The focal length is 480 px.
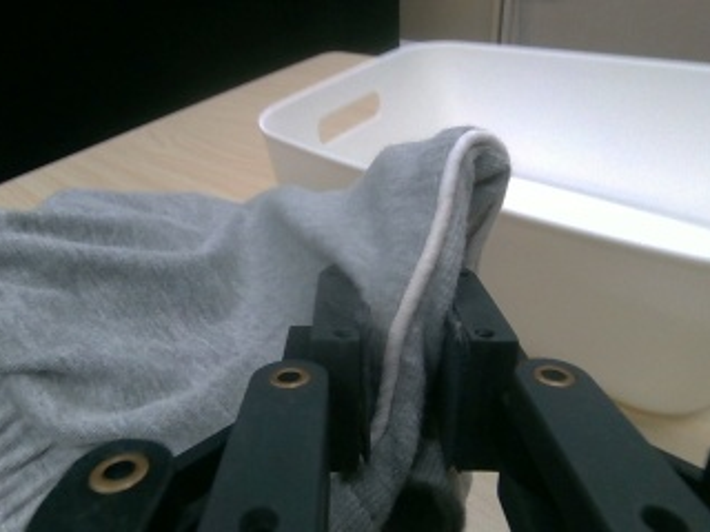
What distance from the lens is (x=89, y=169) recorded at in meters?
0.483

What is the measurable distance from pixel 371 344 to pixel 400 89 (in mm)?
343

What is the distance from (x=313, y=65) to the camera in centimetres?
69.7

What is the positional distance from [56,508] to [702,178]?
37.5cm

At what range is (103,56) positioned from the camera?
28.79 inches

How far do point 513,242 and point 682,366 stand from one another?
8.2 cm

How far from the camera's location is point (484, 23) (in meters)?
1.635

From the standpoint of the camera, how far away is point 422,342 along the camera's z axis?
0.089 m

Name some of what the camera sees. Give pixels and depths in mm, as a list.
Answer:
- garment [132, 300]: 158 mm
- tub [642, 275]: 171 mm

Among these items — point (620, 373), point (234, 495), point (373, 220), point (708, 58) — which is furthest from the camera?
point (708, 58)

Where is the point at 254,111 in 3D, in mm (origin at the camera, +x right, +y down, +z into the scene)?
(-120, -183, 569)

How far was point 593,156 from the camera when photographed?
1.147 feet

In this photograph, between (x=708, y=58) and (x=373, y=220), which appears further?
(x=708, y=58)

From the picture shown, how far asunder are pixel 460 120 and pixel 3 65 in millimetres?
614

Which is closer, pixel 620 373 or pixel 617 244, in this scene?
pixel 617 244

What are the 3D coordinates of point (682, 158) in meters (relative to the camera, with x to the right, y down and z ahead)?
(0.213, -0.070, 0.315)

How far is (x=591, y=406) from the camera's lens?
6.5 cm

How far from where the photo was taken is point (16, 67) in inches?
25.14
